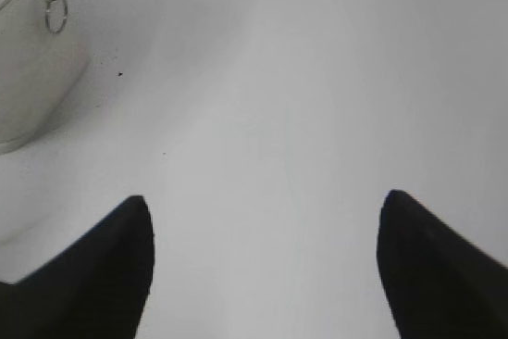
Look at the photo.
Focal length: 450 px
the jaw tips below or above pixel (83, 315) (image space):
Above.
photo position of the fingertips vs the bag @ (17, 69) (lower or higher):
Lower.
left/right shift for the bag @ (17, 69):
16.4 centimeters left.
